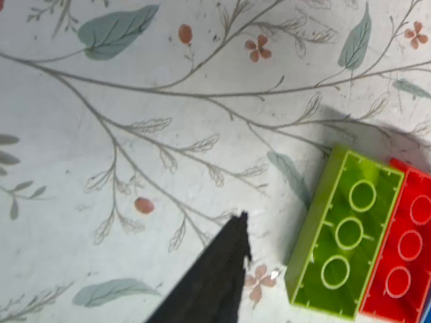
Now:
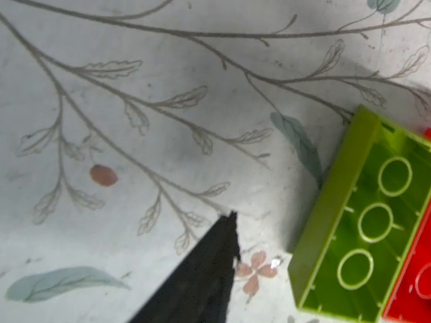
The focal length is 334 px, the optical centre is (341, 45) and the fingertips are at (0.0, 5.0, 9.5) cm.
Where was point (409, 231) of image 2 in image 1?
[376, 240]
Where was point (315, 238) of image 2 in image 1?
[303, 248]
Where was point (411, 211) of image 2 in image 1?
[378, 223]
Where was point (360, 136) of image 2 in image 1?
[334, 165]
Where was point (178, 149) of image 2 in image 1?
[198, 183]
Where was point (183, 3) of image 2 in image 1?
[201, 74]
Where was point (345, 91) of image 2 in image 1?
[324, 131]
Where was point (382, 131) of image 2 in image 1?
[350, 160]
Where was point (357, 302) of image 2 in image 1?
[338, 300]
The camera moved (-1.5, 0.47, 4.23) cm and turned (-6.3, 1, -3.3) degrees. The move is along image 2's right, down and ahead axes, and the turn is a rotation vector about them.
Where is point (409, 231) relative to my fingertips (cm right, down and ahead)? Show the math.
Match in image 1: (376, 240)
Lens distortion: small
With the camera's turn undone = (376, 240) rotated by (6.3, -1, 3.3) degrees = (359, 195)
Shift in x = 359 - 409 = -50 px
Pixels from centre = 359 - 341 = 18 px
Depth = (focal length * move right - pixels from centre * move ahead) / shift = (334 * (-1.5) - 18 * 4.23) / (-50) = (-501 - 76.14) / (-50) = -577.14 / (-50) = 11.5 cm
Right of the camera ~ 2.3 cm
Down from the camera ~ 6.0 cm
From the fingertips = (right, down, depth) - fingertips = (2.3, 6.0, 11.5) - (0.0, 5.0, 9.5) = (2.3, 1.0, 2.0) cm
If I closed now, would that point be between the fingertips? maybe
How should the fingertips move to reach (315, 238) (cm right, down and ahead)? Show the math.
Match in image 1: (303, 248)
Lens distortion: small, but non-square pixels can throw off triangulation
Estimated depth ~ 11.5 cm
Right of the camera ~ -0.9 cm
Down from the camera ~ 6.2 cm
From the fingertips = (right, down, depth) - fingertips = (-0.9, 6.2, 11.5) - (0.0, 5.0, 9.5) = (-0.9, 1.2, 2.0) cm
If I closed now, would that point be between the fingertips? no
